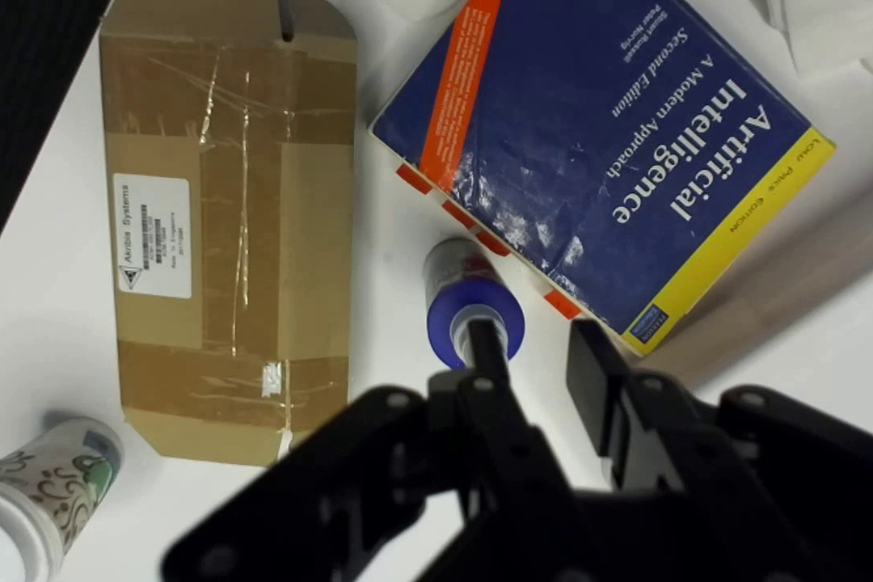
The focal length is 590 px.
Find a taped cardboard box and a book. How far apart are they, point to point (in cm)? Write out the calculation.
Taped cardboard box: at (233, 242), depth ≈ 36.2 cm
Book: at (589, 137), depth ≈ 37.9 cm
Difference across the image ≈ 23.3 cm
Depth difference = 37.9 - 36.2 = 1.7 cm
Straight-line distance = sqrt(difference across the image^2 + depth difference^2) = sqrt(23.3^2 + 1.7^2) = 23.4 cm
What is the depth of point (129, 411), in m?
0.40
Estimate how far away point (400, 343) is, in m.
0.44
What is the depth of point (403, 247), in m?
0.42
